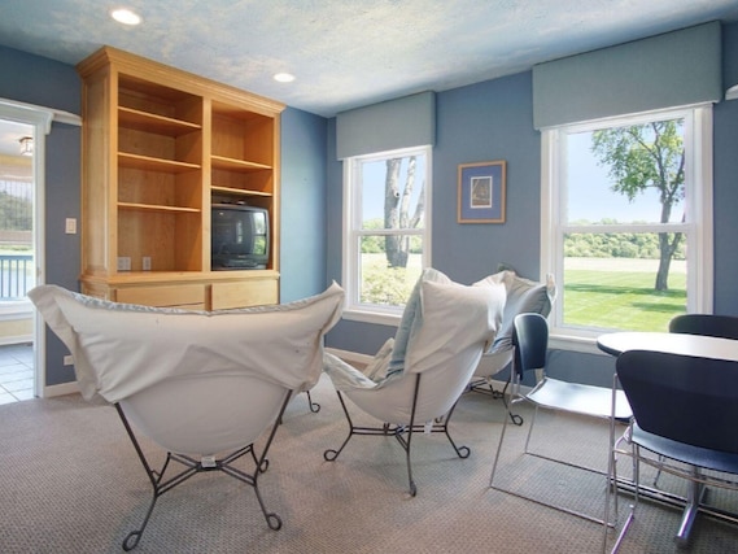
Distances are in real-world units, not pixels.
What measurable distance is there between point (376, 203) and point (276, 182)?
1.00m

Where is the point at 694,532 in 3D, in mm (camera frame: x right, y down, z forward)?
(1283, 1007, 1914)

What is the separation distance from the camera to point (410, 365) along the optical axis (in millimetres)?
2084

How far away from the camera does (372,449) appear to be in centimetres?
265

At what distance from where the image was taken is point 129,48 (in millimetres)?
3322

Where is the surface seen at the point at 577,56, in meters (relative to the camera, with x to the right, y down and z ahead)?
(1.45, -1.53, 3.36)

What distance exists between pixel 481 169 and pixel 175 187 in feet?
8.67

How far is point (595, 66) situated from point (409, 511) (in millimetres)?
3047

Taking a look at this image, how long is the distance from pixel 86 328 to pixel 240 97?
10.5 ft

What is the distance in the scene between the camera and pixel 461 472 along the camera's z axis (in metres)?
2.39

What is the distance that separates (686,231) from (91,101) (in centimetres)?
427

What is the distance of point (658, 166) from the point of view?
3.25m

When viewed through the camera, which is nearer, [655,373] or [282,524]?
[655,373]

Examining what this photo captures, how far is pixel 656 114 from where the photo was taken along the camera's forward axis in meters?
3.19

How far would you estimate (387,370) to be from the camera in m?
2.36

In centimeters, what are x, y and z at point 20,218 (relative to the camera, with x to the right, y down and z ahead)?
(-412, -69, 564)

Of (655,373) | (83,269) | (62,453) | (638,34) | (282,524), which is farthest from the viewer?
(83,269)

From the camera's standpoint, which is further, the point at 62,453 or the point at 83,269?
the point at 83,269

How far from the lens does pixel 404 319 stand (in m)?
2.17

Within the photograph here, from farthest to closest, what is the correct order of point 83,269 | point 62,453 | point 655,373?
point 83,269, point 62,453, point 655,373

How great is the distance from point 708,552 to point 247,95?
14.0 feet

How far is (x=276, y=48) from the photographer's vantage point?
3329 mm

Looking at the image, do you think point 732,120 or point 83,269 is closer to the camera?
point 732,120
